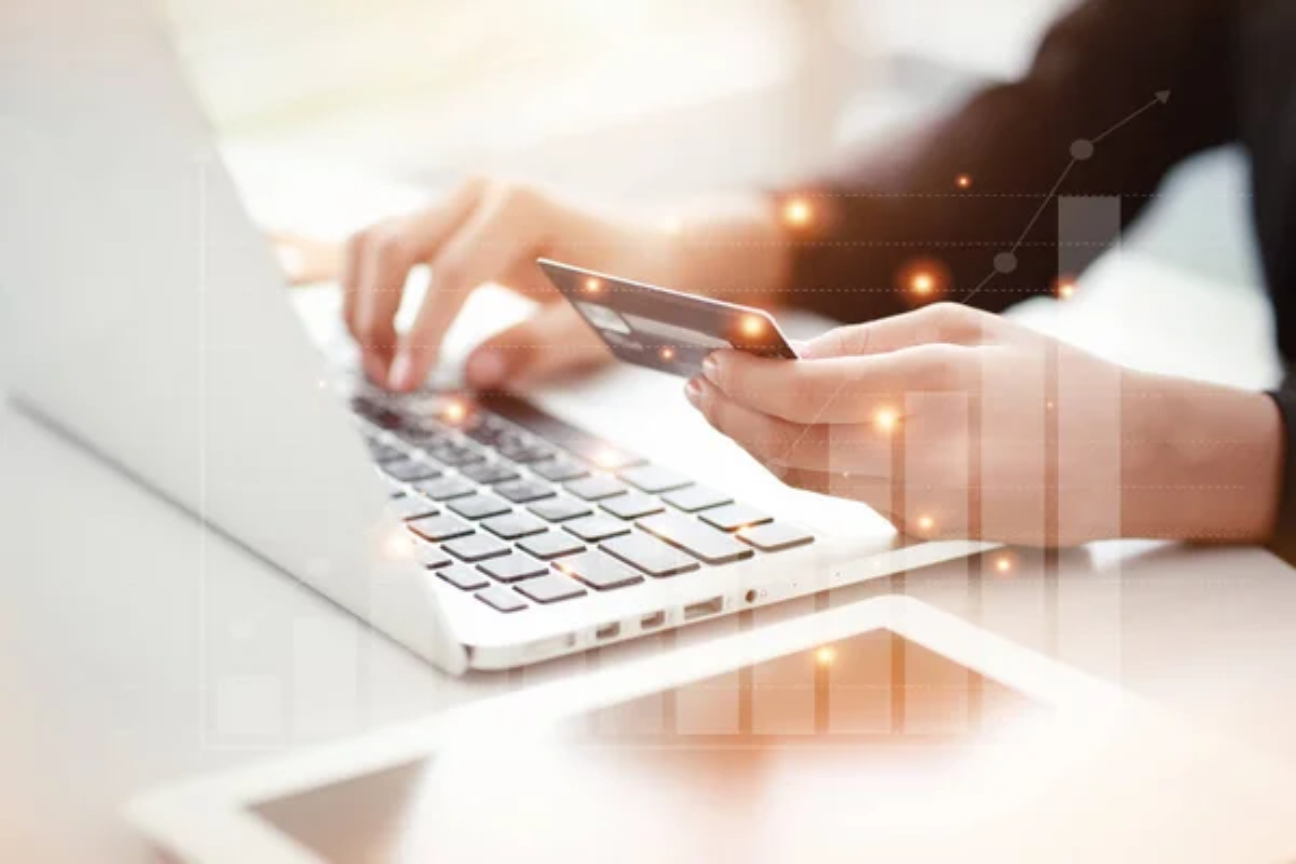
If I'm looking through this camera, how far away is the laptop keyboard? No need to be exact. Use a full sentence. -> The laptop keyboard appears at a camera distance of 705 millimetres.
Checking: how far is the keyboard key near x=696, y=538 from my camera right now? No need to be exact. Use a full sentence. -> Looking through the camera, the keyboard key near x=696, y=538 is about 679 millimetres away.
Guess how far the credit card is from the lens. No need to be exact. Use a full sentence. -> From the lens, the credit card is about 671 millimetres away.
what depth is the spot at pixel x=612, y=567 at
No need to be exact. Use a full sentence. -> The spot at pixel x=612, y=567 sits 660 millimetres from the camera.
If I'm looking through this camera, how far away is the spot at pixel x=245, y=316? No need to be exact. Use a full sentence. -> Seen from the camera, the spot at pixel x=245, y=316 lies at a depth of 604 millimetres.
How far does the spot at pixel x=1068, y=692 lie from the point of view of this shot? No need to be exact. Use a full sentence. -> The depth of the spot at pixel x=1068, y=692 is 609 millimetres.
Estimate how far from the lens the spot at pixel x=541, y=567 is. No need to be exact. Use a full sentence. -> From where the picture was taken, the spot at pixel x=541, y=567 is about 658 millimetres away.
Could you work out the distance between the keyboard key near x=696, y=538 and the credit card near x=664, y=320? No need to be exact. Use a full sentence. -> Measured point to point, the keyboard key near x=696, y=538 and the credit card near x=664, y=320 are 64 millimetres apart.
